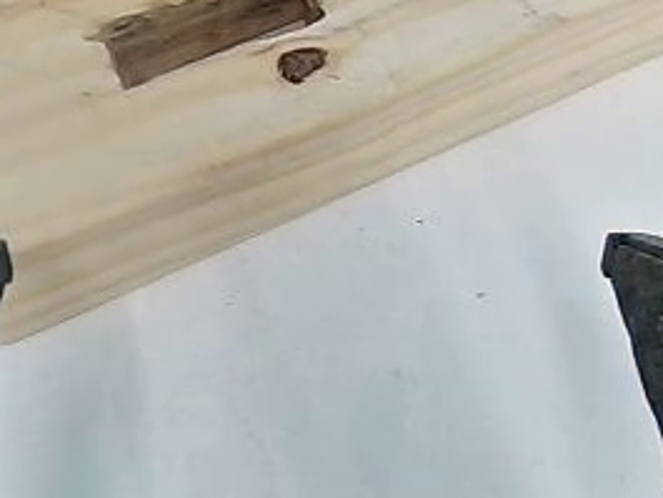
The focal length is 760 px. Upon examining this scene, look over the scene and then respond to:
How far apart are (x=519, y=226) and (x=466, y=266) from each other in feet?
0.042

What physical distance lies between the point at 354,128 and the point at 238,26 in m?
0.028

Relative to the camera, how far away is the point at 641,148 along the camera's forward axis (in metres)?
0.147

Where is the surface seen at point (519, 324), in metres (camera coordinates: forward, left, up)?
(0.134, -0.033, -0.013)

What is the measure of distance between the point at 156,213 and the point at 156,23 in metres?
0.033

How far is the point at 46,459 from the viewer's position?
123 millimetres

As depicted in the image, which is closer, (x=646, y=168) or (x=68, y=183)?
(x=68, y=183)

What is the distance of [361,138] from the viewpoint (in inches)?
5.09

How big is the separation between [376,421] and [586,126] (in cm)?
7.1

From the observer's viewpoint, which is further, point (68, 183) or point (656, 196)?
point (656, 196)

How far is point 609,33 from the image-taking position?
13.9 centimetres

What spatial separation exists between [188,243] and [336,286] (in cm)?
2.7

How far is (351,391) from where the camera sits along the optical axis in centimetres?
12.9

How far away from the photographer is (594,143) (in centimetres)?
14.8

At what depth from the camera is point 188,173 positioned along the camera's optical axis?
0.116 meters

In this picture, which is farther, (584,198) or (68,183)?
(584,198)

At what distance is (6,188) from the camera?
0.114 meters

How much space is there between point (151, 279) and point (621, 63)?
3.95 inches

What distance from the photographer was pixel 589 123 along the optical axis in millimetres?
150

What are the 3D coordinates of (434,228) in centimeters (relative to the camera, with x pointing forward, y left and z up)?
(14.0, -1.9, 0.4)

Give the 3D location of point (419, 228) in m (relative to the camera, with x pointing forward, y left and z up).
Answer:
(0.140, -0.016, 0.004)
